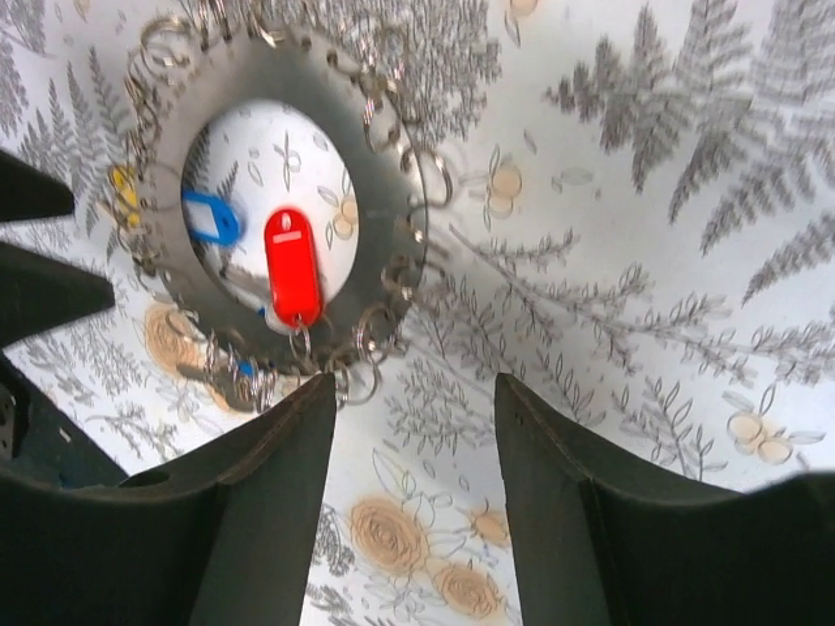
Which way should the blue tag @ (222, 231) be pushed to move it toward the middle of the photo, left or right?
Right

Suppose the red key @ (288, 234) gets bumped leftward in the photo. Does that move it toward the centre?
No

